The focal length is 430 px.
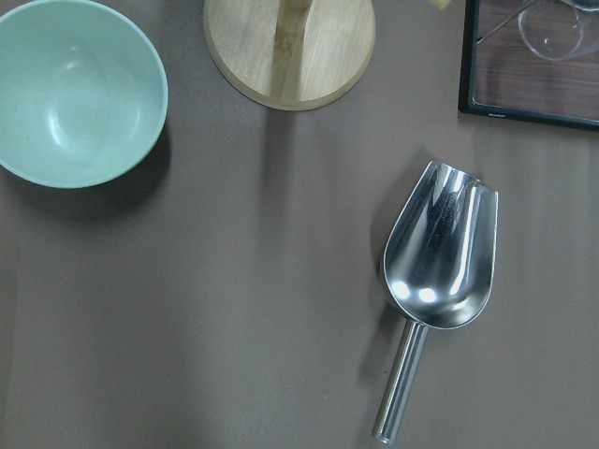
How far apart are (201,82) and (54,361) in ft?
0.847

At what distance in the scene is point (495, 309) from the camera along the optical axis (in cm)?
40.0

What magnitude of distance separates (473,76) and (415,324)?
0.229m

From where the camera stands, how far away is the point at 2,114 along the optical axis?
1.030 ft

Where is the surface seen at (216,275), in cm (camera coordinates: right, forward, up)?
(-7.1, 36.6, -4.4)

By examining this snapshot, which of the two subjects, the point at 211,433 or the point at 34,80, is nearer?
the point at 34,80

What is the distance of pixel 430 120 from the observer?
0.396 meters

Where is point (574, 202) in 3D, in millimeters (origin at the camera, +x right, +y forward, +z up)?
(262, 414, 20)

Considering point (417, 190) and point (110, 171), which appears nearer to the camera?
point (110, 171)

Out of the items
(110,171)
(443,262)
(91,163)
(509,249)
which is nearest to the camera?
(110,171)

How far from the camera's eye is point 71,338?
34.8 centimetres

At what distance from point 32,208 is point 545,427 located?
492 millimetres

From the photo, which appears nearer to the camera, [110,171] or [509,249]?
[110,171]

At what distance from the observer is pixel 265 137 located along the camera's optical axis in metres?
0.375

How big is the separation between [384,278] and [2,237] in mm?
307

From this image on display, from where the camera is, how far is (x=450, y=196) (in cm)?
38.2

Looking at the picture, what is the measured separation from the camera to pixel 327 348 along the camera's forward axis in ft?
1.237

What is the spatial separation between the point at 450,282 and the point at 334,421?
15.7 cm

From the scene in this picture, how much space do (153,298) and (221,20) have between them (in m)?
0.240

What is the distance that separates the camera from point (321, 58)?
373 millimetres

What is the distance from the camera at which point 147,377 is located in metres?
0.356

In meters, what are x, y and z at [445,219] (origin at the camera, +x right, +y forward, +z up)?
(0.126, 0.377, 0.003)

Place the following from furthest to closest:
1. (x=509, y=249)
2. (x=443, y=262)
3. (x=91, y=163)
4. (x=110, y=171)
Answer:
(x=509, y=249) > (x=443, y=262) > (x=91, y=163) > (x=110, y=171)
